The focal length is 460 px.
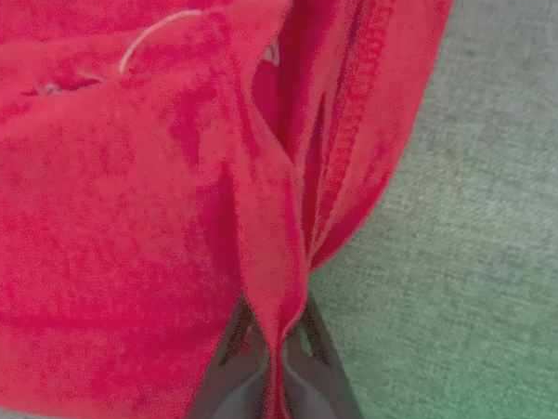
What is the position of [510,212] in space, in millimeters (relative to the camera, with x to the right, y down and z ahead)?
(46, 1, 91)

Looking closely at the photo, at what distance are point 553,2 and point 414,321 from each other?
0.071 meters

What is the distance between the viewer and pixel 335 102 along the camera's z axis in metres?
0.092

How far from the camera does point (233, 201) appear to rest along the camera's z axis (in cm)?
9.3

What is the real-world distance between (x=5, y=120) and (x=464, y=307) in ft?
0.353

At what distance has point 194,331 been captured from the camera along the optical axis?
9.6 cm

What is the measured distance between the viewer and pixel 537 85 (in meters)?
0.092

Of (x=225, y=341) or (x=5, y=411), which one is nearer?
(x=225, y=341)

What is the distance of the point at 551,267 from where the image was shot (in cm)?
8.9

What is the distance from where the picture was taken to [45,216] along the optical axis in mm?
100

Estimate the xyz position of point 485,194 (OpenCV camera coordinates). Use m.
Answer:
(0.041, -0.003, 0.092)

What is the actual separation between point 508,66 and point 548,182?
0.025 meters

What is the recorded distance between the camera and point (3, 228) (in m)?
0.102

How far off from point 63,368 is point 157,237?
3.7cm

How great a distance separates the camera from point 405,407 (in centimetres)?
9.2

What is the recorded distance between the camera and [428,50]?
0.094m

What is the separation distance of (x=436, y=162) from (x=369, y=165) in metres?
0.014

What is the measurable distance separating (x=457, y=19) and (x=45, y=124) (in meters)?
0.090

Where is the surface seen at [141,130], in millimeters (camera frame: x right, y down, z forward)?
(-28, -16, 94)
